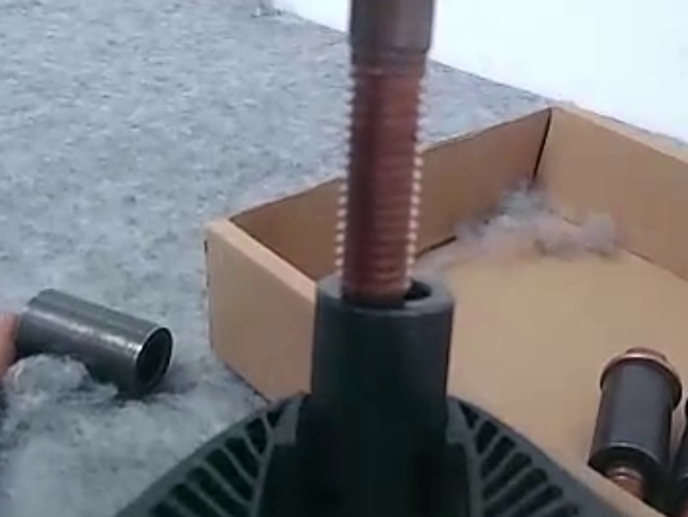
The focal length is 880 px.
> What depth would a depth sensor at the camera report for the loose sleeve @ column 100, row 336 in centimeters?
25.0 cm
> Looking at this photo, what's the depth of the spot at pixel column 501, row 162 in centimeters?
34.2 cm
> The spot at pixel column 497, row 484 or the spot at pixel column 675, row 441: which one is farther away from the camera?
the spot at pixel column 675, row 441
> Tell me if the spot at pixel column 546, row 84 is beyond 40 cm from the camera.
yes
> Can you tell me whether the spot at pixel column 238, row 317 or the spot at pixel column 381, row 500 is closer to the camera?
the spot at pixel column 381, row 500
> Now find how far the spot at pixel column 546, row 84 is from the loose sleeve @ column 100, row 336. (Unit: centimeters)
32.8 cm
